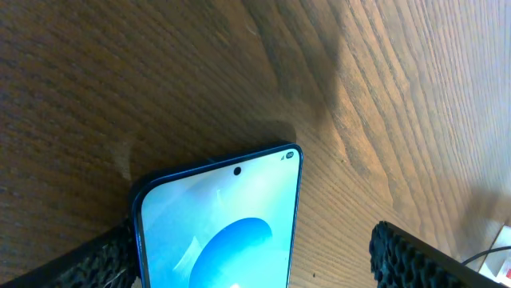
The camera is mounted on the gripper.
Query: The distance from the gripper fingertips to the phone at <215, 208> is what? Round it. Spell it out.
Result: Two centimetres
